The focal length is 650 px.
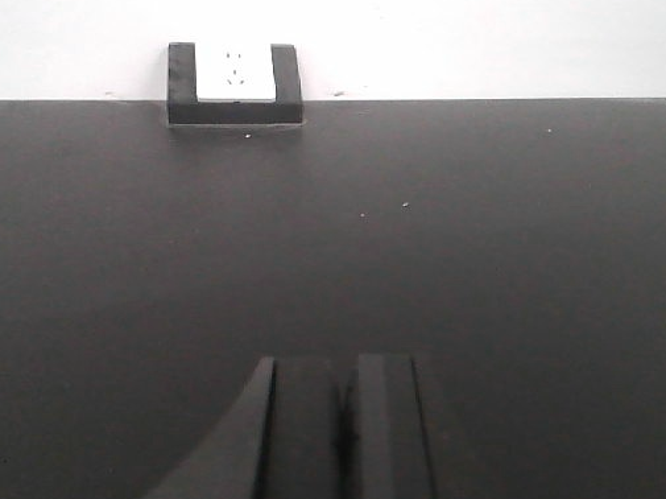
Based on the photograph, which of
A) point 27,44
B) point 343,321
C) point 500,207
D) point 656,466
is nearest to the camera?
point 656,466

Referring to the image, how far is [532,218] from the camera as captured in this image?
0.550m

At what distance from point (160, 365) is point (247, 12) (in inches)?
20.24

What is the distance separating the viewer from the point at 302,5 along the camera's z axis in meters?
0.756

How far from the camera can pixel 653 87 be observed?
0.898 meters

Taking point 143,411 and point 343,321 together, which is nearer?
point 143,411

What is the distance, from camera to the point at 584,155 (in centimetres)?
69.2

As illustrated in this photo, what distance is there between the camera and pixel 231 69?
735 millimetres

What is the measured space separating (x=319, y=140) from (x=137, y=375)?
39.9cm

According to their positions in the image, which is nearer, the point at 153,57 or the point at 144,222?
the point at 144,222

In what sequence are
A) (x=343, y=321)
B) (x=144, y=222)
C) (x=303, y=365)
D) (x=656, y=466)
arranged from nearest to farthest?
(x=303, y=365)
(x=656, y=466)
(x=343, y=321)
(x=144, y=222)

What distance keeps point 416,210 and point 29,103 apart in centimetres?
48.0

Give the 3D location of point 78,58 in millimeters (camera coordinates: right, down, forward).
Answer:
(-291, -219, 748)

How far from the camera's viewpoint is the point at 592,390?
0.360 m

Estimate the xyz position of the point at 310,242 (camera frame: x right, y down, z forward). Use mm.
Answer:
(-17, -5, 495)

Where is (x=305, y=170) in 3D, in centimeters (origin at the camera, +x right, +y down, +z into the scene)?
(-2.7, -7.5, 62.0)

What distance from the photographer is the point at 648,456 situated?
12.57 inches

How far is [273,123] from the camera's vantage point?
0.733 meters

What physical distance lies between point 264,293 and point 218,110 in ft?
1.144

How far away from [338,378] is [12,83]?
1.970 ft

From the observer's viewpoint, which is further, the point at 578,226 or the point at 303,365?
the point at 578,226

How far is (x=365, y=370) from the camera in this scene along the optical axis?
0.358 ft
